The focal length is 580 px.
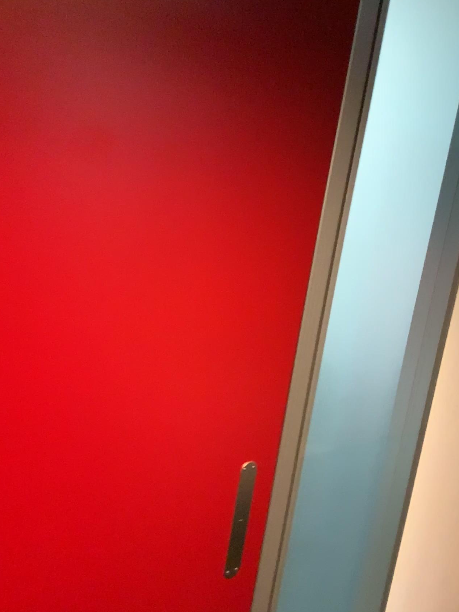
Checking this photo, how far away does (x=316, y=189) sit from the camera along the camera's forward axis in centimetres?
101

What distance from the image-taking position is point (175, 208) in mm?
831

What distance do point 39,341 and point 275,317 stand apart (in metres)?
0.42

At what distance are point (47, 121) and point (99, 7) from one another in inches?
6.0

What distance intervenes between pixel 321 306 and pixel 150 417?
39 centimetres

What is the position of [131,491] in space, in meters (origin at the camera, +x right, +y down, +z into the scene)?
(-0.15, 0.29, 0.91)

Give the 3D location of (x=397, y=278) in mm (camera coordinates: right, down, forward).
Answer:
(416, -67, 1418)

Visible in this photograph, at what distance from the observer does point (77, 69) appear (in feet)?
2.27

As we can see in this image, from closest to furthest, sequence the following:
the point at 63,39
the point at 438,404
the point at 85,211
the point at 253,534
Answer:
the point at 63,39, the point at 85,211, the point at 253,534, the point at 438,404

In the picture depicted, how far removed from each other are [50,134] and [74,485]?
487 mm

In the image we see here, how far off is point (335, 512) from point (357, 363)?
0.40m

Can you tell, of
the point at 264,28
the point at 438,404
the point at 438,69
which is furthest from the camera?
the point at 438,404

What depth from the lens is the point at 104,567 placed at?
35.8 inches

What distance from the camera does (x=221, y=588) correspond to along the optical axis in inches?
43.7

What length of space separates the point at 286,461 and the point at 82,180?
26.6 inches

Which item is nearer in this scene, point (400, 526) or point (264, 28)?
point (264, 28)

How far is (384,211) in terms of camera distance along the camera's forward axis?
132 cm

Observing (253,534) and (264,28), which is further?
(253,534)

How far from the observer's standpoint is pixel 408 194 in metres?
1.36

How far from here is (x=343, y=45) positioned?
3.15 ft

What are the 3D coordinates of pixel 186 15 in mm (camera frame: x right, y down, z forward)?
(-58, -389, 765)

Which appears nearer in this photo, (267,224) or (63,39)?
(63,39)

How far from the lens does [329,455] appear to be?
1.39 meters
